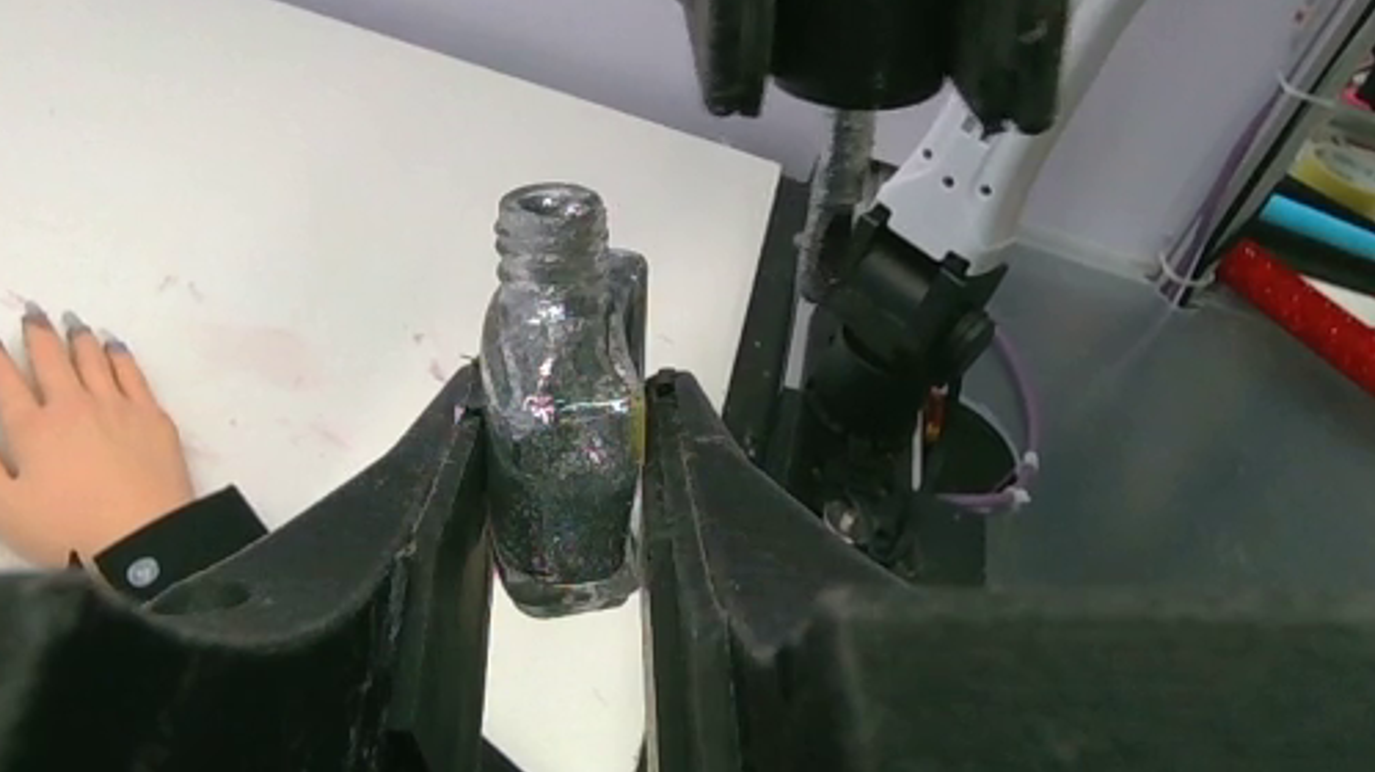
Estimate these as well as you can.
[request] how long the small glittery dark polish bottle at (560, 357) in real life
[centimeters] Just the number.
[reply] 4.8
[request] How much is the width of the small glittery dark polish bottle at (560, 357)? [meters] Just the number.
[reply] 0.016
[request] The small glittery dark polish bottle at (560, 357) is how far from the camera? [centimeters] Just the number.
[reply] 11.1
